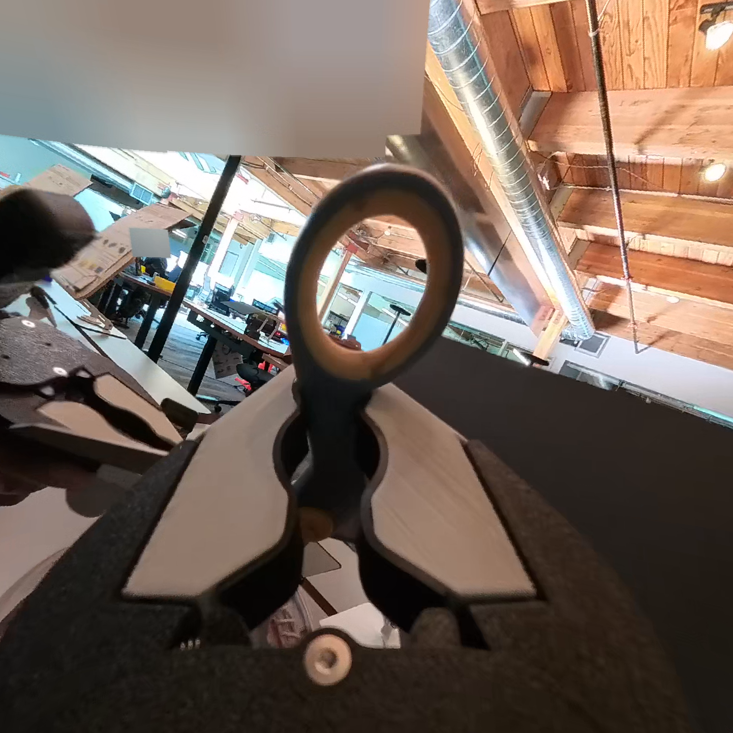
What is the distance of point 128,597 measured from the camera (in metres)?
0.058

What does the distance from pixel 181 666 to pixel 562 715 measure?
0.151 feet

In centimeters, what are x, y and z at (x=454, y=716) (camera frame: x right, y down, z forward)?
(1.0, 4.1, 4.4)

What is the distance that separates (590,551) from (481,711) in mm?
37

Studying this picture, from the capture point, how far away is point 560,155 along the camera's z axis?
4.109 meters

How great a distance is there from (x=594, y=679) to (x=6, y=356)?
271mm

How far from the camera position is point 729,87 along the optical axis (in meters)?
2.858

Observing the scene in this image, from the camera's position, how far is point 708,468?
0.364 meters

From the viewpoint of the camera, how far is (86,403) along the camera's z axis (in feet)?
0.774

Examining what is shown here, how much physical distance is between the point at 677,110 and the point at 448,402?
11.529 ft

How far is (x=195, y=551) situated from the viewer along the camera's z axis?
0.214 ft

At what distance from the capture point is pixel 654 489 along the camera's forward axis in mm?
371

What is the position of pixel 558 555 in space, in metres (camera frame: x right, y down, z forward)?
(0.032, 0.033, 0.069)

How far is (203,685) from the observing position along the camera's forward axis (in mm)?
45

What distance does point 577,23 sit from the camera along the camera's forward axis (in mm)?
2894

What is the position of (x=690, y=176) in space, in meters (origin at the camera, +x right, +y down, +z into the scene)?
(2.602, -1.489, 3.701)
